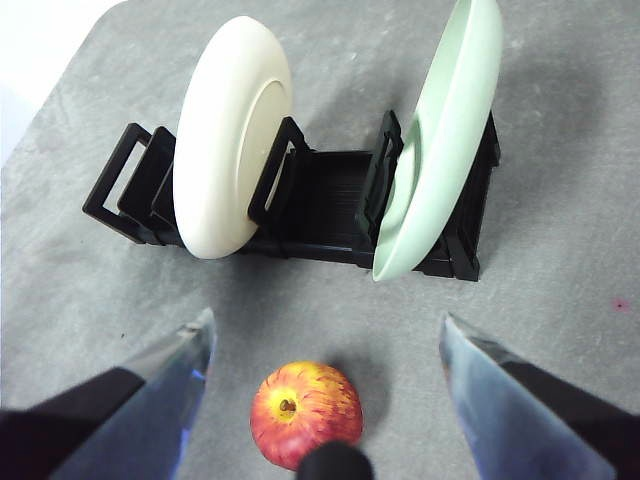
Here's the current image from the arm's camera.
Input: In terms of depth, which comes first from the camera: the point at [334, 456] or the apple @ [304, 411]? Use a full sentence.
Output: Of the two, the point at [334, 456] and the apple @ [304, 411], the one nearest the camera is the point at [334, 456].
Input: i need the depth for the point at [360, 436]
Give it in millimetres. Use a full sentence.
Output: The distance from the camera to the point at [360, 436] is 329 mm.
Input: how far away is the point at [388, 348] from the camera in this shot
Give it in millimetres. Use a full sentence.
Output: Relative to the camera, the point at [388, 348] sits at a depth of 351 mm.
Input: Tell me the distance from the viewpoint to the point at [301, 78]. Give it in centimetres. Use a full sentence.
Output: The estimated depth of the point at [301, 78] from the camera is 55.2 cm.
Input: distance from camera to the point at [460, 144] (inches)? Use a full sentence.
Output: In this image, the depth of the point at [460, 144] is roughly 8.8 in.
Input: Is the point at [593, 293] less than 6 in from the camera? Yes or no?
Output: No.
